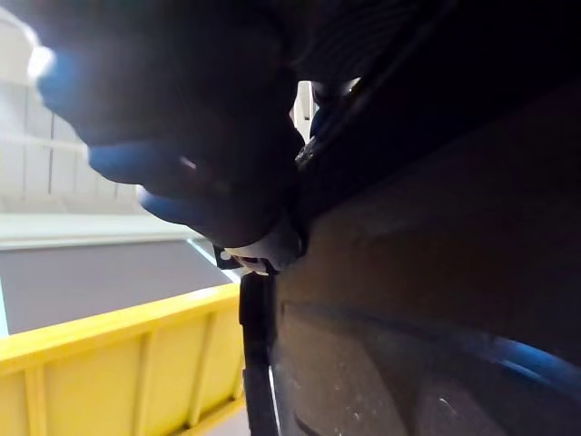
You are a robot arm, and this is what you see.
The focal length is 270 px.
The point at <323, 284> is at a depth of 10 centimeters.
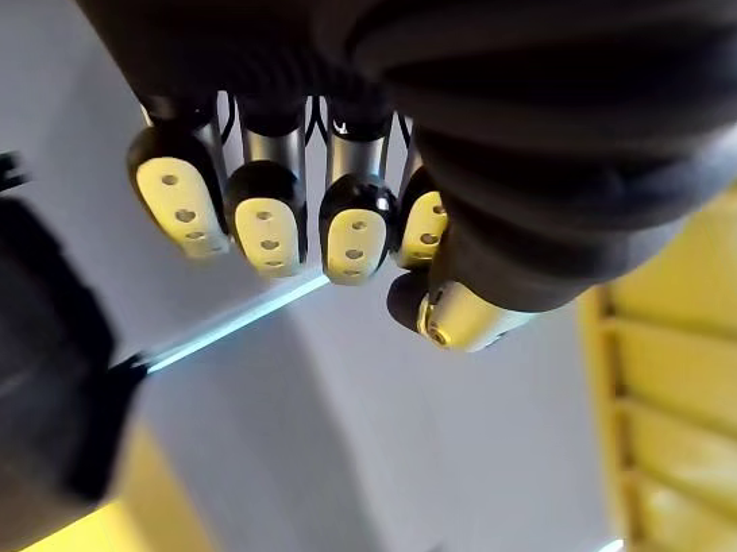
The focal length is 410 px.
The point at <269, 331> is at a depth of 82 centimeters.
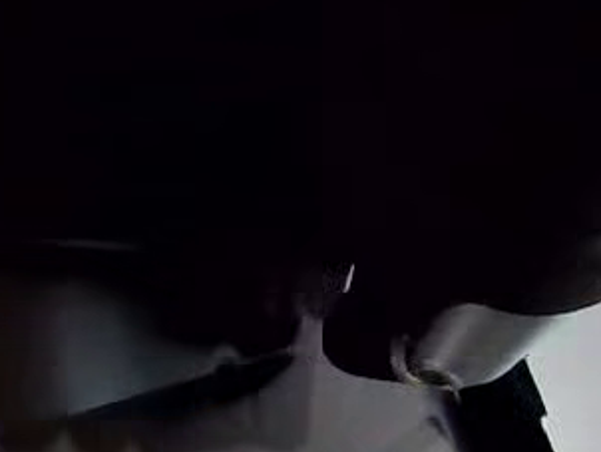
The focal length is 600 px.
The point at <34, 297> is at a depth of 7 centimeters.
